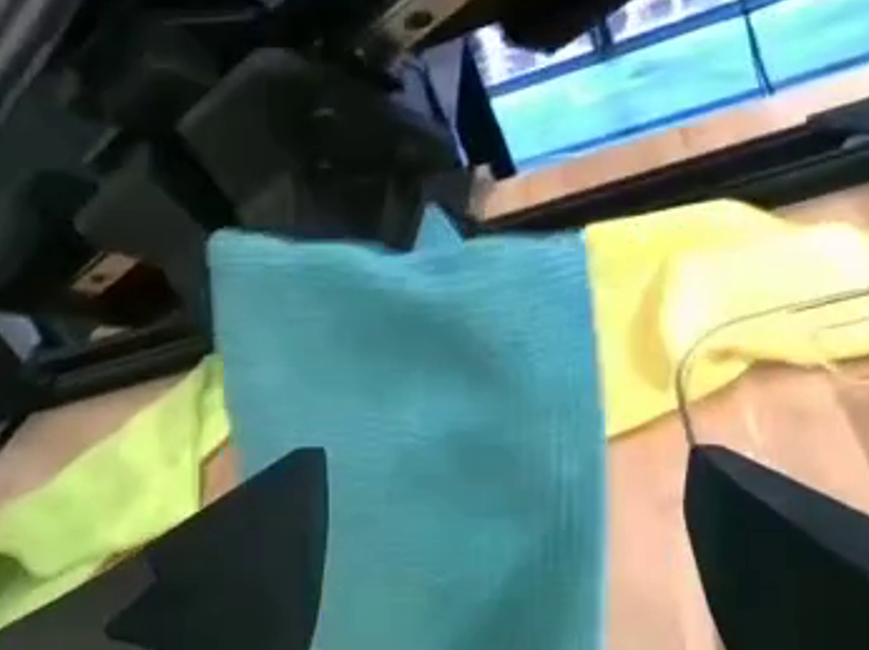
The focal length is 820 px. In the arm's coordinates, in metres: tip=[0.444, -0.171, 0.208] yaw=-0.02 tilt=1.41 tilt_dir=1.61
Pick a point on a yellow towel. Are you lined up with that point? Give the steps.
Yellow towel: pixel (749, 299)
Where the gripper would land if lowered straight down: below the image
Offset right in the image: about 0.108 m
Offset up in the image: about 0.317 m
Image right, in the arm's axes = (cos(yaw), sin(yaw)) = (cos(-0.02), sin(-0.02)) = (1.000, -0.020)
Image up, in the arm's axes = (-sin(yaw), cos(yaw)) = (0.020, 1.000)
Move = offset right * image right + offset up * image up = 0.108 * (1.000, -0.020) + 0.317 * (0.020, 1.000) = (0.114, 0.315) m
Goal = tip + move = (0.444, -0.171) + (0.114, 0.315) = (0.558, 0.144) m
Distance to move = sqrt(0.114^2 + 0.315^2) = 0.335 m
Lined up (within 0.02 m)? 0.335 >= 0.02, so no
